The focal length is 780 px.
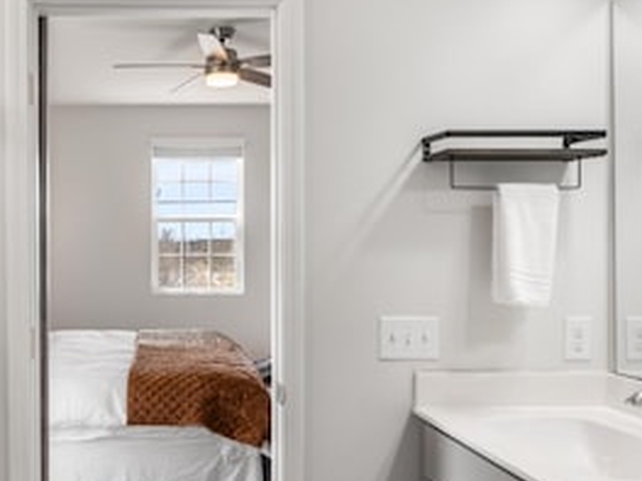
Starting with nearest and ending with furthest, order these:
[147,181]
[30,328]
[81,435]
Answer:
[30,328]
[81,435]
[147,181]

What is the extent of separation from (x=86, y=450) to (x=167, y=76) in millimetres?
2778

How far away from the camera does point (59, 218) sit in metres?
6.36

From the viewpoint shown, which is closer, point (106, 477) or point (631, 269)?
point (631, 269)

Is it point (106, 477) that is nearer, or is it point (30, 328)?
point (30, 328)

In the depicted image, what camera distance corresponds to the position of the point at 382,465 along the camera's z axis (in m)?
2.30

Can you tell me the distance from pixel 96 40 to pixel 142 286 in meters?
2.66

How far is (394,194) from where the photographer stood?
2315mm

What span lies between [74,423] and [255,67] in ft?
7.31

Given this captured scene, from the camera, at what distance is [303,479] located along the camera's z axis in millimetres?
2235

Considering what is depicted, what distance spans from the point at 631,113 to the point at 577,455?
3.04 feet

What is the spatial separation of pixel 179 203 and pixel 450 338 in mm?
4594

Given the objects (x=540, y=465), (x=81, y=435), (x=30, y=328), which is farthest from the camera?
(x=81, y=435)

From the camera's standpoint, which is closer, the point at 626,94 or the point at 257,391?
the point at 626,94

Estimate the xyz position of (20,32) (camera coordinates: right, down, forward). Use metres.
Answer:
(-0.83, -0.58, 2.06)

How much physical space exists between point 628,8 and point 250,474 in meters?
2.64

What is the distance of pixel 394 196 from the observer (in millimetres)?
2315

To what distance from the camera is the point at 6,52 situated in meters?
2.06

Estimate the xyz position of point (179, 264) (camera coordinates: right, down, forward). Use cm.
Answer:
(-123, 21, 663)

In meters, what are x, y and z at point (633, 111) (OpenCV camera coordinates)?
(0.80, -0.34, 2.36)

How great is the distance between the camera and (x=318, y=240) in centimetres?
227

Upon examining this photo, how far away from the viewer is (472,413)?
229cm

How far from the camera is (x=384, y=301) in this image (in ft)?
7.58
